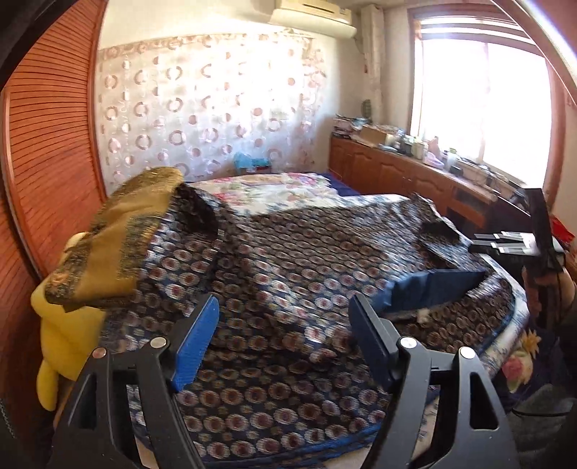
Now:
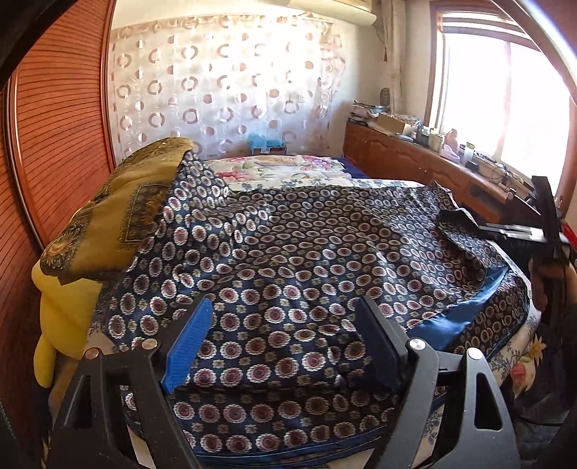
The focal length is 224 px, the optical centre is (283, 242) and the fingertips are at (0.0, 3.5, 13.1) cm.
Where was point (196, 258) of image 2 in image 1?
[192, 281]
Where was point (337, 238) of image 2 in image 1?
[318, 258]
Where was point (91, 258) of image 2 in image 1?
[93, 287]
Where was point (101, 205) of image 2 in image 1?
[99, 236]
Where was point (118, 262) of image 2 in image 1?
[118, 289]
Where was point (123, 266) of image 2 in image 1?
[124, 293]
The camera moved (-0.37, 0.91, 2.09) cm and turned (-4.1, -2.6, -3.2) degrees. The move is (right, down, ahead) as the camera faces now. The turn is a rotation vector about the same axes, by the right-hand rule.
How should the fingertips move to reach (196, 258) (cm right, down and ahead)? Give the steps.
Same point in image 1: (192, 281)
Lens distortion: small
Without the rotation = (192, 281) rotated by (4.1, 2.6, 3.2) degrees = (203, 259)
Shift in x = 203 - 196 = 7 px, too small to triangulate
Depth ≈ 19.5 cm
Right of the camera ≈ -8.0 cm
Down from the camera ≈ 1.5 cm
From the fingertips = (right, down, depth) - fingertips = (-8.0, 1.5, 19.5) - (0.0, 3.5, 13.1) = (-8.0, -2.0, 6.4) cm
Would closing now pinch that exact spot? no
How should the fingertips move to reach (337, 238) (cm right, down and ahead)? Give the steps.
Same point in image 1: (318, 258)
Lens distortion: small
Without the rotation = (318, 258) rotated by (4.1, 2.6, 3.2) degrees = (328, 244)
Shift in x = 328 - 337 = -9 px, too small to triangulate
Depth ≈ 27.0 cm
Right of the camera ≈ 6.7 cm
Down from the camera ≈ -0.5 cm
From the fingertips = (right, down, depth) - fingertips = (6.7, -0.5, 27.0) - (0.0, 3.5, 13.1) = (6.7, -4.0, 13.9) cm
Would closing now pinch that exact spot? no
